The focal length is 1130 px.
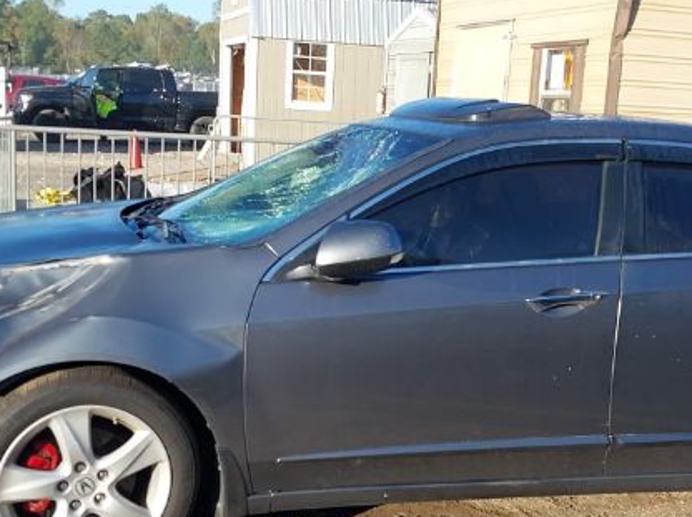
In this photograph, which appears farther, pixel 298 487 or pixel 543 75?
pixel 543 75

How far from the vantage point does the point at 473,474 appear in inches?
157

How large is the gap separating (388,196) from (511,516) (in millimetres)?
1471

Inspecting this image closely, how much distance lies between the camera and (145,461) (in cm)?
368

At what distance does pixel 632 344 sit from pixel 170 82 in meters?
26.3

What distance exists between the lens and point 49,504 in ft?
12.1

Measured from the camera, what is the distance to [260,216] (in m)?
4.17

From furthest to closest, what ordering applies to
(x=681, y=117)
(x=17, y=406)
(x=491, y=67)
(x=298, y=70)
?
(x=298, y=70), (x=491, y=67), (x=681, y=117), (x=17, y=406)

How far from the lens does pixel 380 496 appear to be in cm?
391

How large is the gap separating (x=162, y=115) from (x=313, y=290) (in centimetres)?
2591

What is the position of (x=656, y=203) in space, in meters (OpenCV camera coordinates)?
(1.16, -0.20, 4.21)

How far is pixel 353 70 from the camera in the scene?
23340 mm

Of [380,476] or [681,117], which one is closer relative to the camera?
[380,476]

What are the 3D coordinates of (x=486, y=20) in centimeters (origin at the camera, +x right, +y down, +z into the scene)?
(158, -268, 1278)

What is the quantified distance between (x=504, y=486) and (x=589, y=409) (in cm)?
41

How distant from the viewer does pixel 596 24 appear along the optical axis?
1053 centimetres

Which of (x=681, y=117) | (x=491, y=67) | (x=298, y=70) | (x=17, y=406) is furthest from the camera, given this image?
(x=298, y=70)

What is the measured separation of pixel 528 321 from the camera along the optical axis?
155 inches

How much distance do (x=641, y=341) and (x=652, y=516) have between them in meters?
0.98

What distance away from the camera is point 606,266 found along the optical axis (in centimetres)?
406

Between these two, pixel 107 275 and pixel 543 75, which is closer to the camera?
pixel 107 275

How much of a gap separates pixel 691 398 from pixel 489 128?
124cm

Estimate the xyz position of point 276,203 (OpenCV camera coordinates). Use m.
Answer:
(-0.26, -0.21, 4.26)
